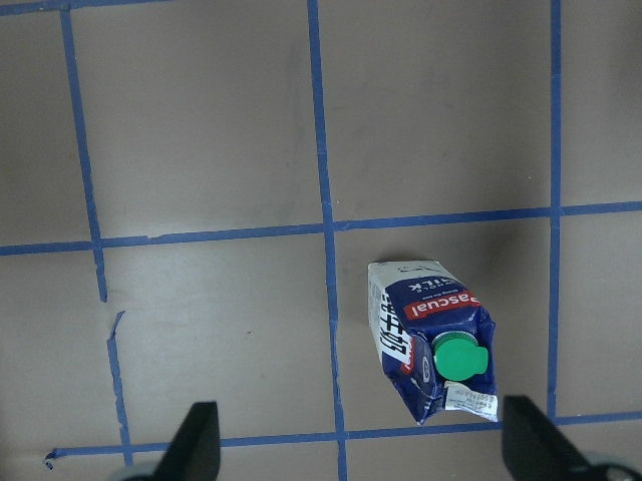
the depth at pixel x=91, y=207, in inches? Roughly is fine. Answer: 19 inches
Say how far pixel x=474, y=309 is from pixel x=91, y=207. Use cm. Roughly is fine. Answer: 39 centimeters
